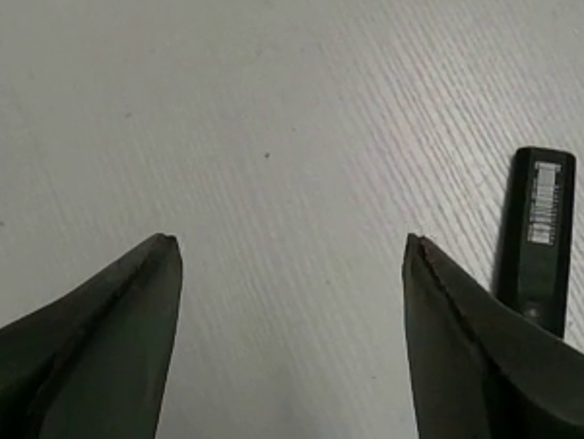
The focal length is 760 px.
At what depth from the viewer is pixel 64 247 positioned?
32.3 centimetres

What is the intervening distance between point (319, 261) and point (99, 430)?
214 millimetres

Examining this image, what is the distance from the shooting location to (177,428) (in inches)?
12.11

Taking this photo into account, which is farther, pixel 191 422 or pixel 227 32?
pixel 227 32

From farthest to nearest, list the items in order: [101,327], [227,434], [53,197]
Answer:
[53,197] → [227,434] → [101,327]

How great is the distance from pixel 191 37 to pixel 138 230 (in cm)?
8.6

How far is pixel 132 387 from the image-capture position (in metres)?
0.116

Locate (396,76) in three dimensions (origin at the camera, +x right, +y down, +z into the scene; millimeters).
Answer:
(45, -61, 319)

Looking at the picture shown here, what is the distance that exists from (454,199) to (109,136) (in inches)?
5.85

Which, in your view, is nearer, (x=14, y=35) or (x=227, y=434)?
(x=227, y=434)

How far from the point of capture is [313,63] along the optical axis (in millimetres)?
323

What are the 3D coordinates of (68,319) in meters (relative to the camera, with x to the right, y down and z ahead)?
(-0.029, 0.013, 0.102)

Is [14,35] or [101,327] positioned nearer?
[101,327]

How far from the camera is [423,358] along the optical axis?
0.124m

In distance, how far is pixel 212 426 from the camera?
12.07 inches

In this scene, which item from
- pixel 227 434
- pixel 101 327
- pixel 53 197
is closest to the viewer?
pixel 101 327

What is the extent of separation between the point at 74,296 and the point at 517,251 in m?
0.215

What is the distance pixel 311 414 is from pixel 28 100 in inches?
7.11

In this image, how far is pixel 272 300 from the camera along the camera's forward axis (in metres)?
0.311

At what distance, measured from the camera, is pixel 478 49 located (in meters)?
0.317

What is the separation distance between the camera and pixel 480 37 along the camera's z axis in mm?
317

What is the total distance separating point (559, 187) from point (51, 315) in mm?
237

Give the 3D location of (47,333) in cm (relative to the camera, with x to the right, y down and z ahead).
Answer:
(-3.0, 1.4, 9.7)
